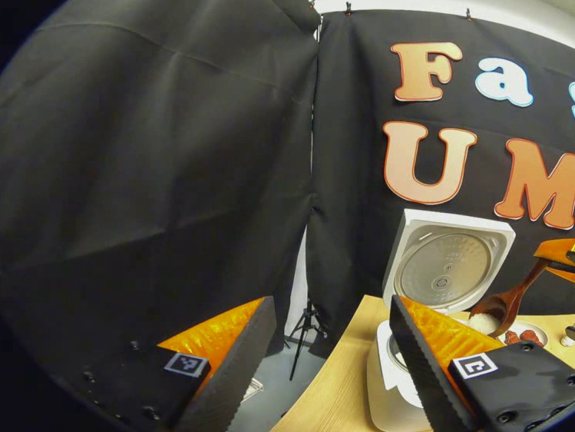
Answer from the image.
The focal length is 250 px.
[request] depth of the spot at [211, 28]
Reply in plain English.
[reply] That's 39.8 cm.
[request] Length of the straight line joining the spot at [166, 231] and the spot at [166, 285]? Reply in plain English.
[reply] About 13.7 cm apart.
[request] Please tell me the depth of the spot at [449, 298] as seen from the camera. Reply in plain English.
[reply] It's 42.5 cm away.
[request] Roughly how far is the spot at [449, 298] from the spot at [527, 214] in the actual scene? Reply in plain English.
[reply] It's about 50.9 cm.
